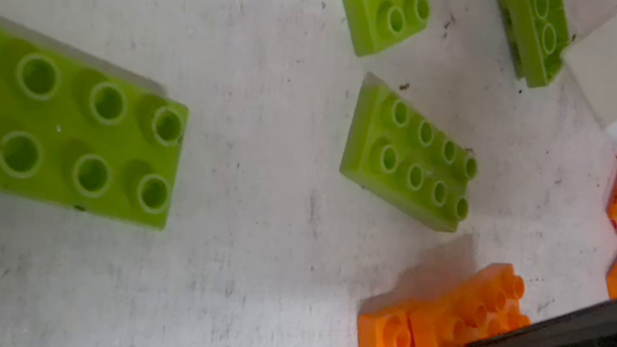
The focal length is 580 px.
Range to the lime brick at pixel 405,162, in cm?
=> Depth: 20.5 cm.
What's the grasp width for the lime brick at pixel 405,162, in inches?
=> roughly 1.3 in
